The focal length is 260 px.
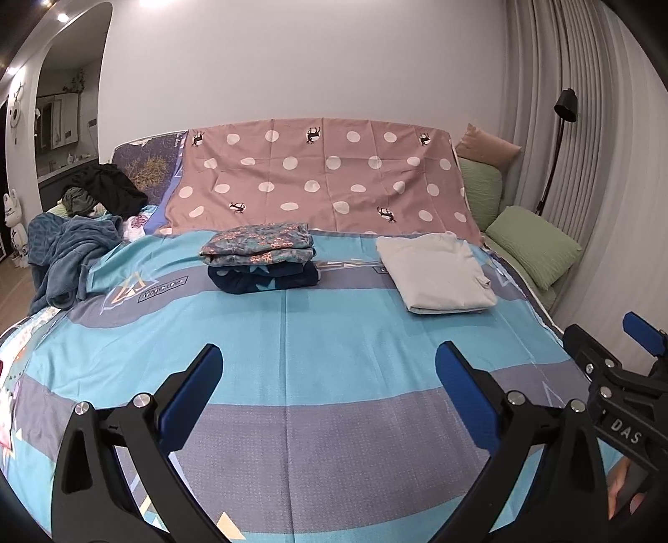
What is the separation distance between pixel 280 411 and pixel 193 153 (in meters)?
1.112

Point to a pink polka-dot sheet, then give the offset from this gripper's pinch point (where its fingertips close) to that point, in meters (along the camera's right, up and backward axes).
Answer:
(322, 184), offset (-0.031, 0.350, -0.772)

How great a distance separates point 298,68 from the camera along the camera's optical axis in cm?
103.6

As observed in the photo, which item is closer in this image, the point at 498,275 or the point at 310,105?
the point at 498,275

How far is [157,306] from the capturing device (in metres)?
0.397

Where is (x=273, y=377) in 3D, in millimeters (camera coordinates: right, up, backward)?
(-73, -137, -303)

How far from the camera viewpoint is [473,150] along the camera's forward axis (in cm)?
109.3

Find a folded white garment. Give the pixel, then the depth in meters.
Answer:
(439, 272), 0.473 meters

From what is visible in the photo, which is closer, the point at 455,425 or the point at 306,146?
the point at 455,425

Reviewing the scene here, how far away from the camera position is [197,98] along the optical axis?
100.7 centimetres

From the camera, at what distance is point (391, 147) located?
1043 mm

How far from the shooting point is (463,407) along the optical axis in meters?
0.076

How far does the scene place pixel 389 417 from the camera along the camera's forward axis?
0.854ft

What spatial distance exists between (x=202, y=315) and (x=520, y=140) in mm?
1796

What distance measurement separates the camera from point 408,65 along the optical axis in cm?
104.2

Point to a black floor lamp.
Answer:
(557, 142)

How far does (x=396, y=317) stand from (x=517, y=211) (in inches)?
43.87

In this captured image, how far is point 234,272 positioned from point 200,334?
12.9 centimetres

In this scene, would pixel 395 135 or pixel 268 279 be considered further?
pixel 395 135

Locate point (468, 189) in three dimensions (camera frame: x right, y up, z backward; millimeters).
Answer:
(677, 397, -1082)
